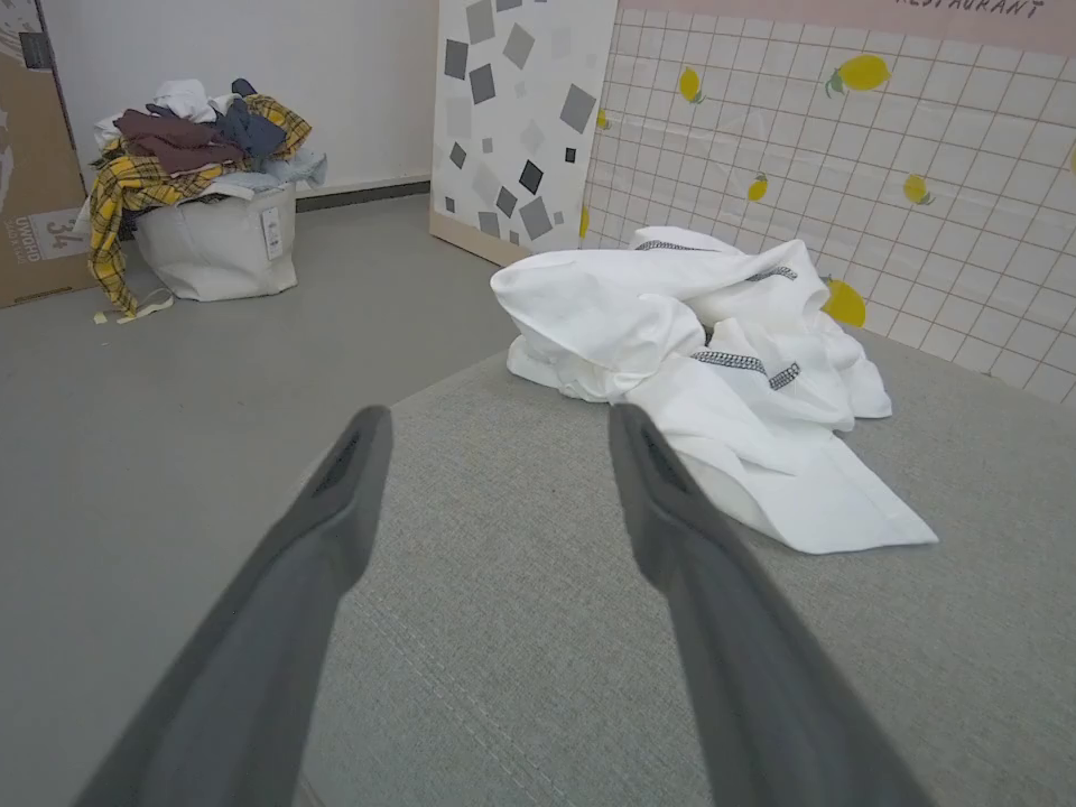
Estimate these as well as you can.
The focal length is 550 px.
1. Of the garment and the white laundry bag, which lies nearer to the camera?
garment
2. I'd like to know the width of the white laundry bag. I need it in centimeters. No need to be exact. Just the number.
33
